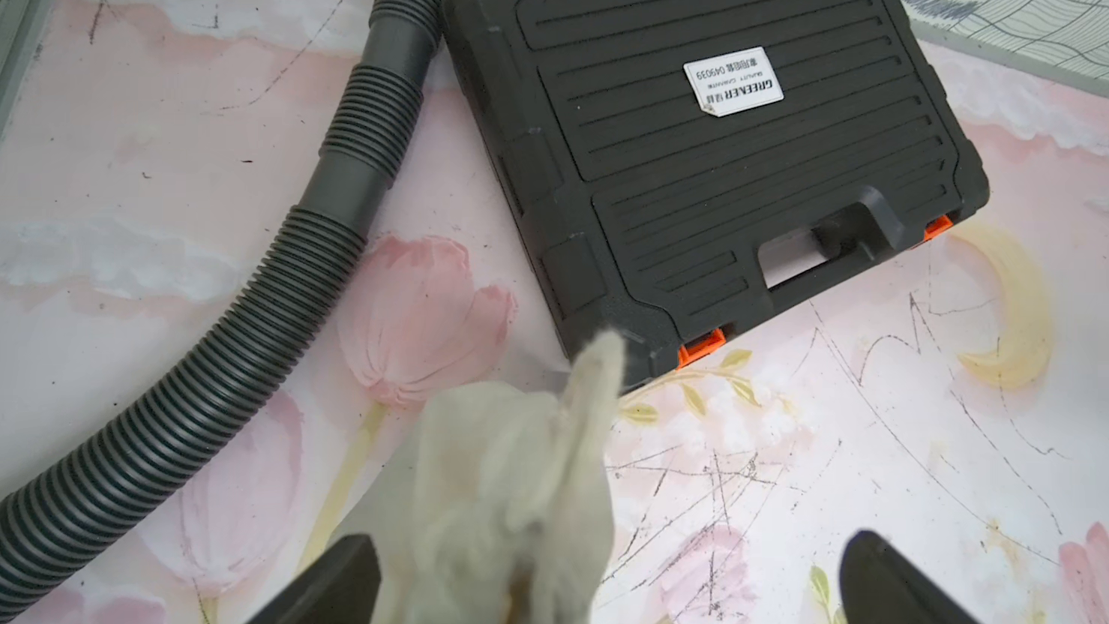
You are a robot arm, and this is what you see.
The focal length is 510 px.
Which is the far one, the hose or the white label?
the white label
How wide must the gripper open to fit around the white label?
about 0.041 m
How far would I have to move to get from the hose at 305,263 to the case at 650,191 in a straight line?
about 0.206 m
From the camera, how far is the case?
about 0.318 m
